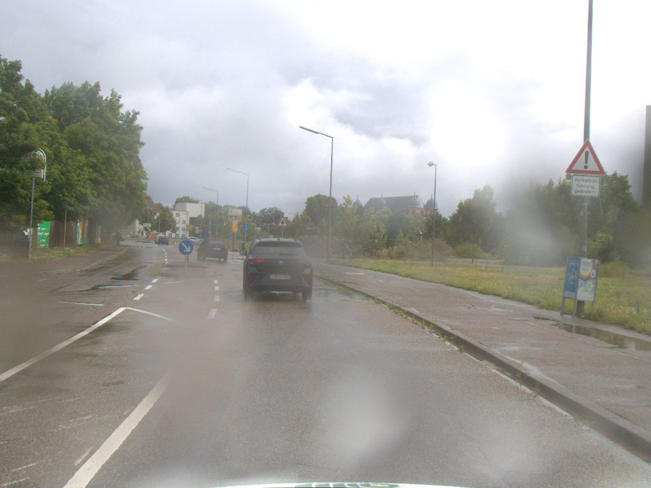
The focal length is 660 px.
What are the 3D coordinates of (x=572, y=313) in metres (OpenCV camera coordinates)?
(5.66, 1.52, 15.20)

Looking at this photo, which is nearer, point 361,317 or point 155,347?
point 155,347

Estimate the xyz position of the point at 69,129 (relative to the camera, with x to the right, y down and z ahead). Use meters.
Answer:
(-20.68, -8.78, 52.62)

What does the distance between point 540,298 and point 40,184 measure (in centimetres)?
2543

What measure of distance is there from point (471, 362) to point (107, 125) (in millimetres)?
51658

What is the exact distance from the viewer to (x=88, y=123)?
4972 cm

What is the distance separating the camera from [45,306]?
48.8 ft

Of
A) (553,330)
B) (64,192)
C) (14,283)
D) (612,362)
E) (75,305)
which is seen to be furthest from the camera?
(64,192)

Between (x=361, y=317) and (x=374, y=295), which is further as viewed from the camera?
(x=374, y=295)

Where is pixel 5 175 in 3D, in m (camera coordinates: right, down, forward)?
(-14.61, -2.98, 29.63)

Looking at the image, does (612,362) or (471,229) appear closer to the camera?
(612,362)

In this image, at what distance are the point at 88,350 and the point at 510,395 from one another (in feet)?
18.7

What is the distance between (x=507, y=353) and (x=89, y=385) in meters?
5.48

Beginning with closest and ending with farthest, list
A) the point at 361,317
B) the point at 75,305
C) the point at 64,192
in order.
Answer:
1. the point at 361,317
2. the point at 75,305
3. the point at 64,192

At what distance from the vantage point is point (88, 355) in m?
8.81

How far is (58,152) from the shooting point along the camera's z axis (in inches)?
1576

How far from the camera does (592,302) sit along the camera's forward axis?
58.0ft

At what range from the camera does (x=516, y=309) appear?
15393 millimetres

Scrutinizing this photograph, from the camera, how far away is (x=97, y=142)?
1944 inches

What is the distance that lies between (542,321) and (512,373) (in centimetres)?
585

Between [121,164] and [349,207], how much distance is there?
24.7m

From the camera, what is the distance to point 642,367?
27.3 ft

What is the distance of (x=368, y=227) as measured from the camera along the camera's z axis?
6903 centimetres
